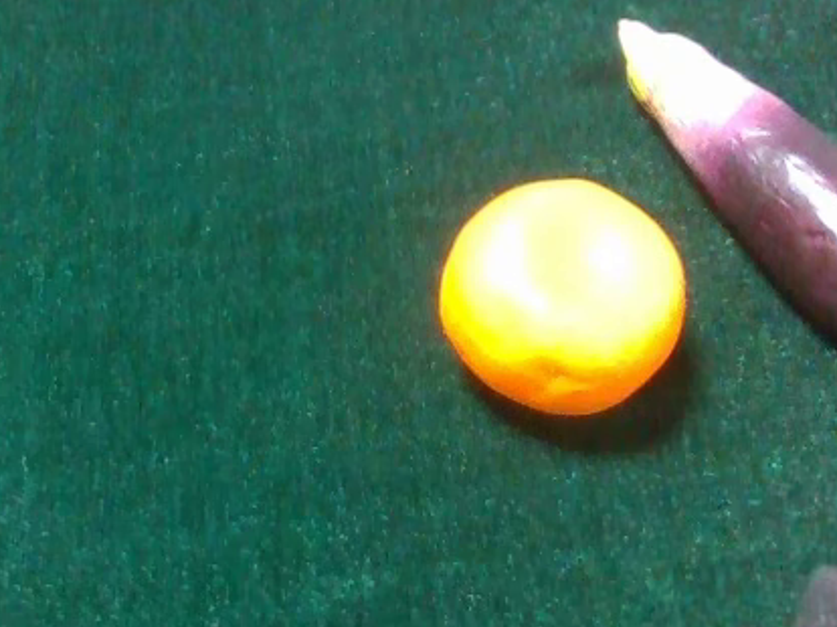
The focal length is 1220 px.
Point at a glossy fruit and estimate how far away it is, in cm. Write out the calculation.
Pixel: (563, 288)
Opposite edges: (478, 211), (646, 380)
Size in the image = sqrt((646 - 478)**2 + (380 - 211)**2) = 238 px
Physical size ~ 7.4 cm
Distance from the camera = focal length * physical size / size in the image = 1220 * 7.4 / 238 = 37.9 cm
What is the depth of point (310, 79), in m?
0.495
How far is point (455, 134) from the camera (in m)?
0.479
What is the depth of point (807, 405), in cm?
41.4
